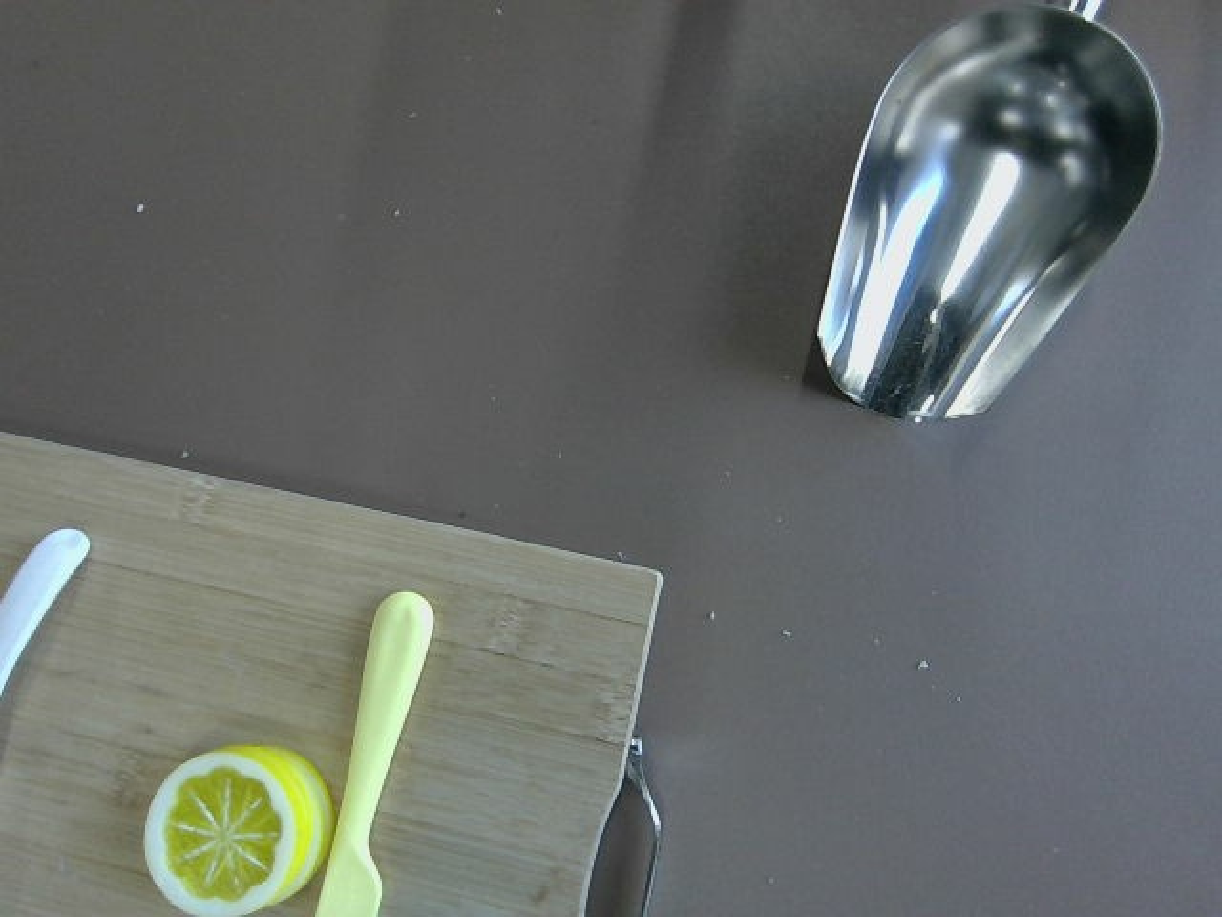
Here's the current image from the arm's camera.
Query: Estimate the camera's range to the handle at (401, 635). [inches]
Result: The z-distance from the camera to the handle at (401, 635) is 13.0 in.
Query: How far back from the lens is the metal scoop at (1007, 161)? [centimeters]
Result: From the viewpoint of this photo, the metal scoop at (1007, 161) is 32.8 cm away.
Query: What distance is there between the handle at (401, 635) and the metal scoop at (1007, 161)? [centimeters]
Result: The distance of the handle at (401, 635) from the metal scoop at (1007, 161) is about 28.6 cm.
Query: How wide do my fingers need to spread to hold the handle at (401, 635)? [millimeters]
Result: To grasp the handle at (401, 635), the gripper must open about 18 mm.
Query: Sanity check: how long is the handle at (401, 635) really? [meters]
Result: The longest visible dimension of the handle at (401, 635) is 0.092 m.
